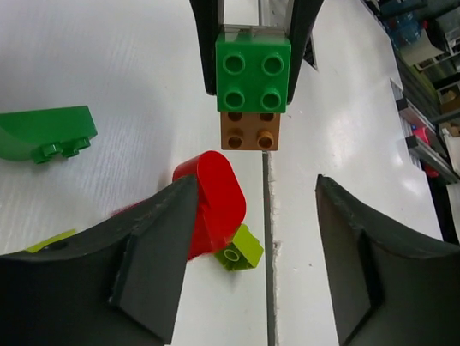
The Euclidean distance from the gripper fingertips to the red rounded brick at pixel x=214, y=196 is eleven centimetres.
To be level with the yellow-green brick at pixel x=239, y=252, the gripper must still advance two centimetres.
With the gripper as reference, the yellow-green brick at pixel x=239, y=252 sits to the left.
